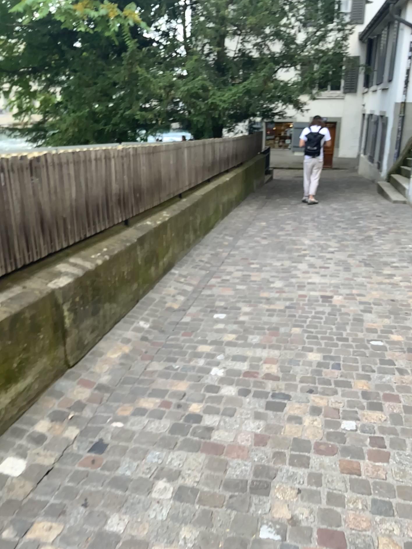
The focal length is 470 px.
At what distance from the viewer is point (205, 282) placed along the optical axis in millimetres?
4595

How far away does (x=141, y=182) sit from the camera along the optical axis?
14.4ft

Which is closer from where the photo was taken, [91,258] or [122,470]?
[122,470]

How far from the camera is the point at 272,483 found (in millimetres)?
1927

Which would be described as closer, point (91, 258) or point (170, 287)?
point (91, 258)

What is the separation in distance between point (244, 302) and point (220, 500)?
2304mm

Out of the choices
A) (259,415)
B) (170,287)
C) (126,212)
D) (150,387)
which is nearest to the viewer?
(259,415)

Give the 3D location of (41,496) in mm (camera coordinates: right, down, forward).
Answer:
(-661, 892, 1874)

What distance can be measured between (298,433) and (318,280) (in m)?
2.54

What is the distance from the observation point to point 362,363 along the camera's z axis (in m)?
2.90

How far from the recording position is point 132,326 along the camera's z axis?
356 centimetres

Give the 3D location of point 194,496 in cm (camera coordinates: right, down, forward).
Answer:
(-5, 89, 187)

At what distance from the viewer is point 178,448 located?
7.09ft

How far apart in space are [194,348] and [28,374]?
1.16 m

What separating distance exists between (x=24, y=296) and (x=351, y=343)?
2.11m

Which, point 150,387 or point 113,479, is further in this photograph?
point 150,387

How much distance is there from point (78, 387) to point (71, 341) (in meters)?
0.31

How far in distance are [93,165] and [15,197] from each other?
98 centimetres

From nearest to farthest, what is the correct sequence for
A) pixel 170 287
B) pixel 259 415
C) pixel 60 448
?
pixel 60 448 → pixel 259 415 → pixel 170 287

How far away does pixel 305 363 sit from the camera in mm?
2928

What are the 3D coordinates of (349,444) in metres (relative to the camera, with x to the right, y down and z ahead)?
(0.66, 0.78, 2.15)

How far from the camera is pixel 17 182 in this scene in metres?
2.42

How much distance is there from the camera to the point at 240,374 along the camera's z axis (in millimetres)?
2823
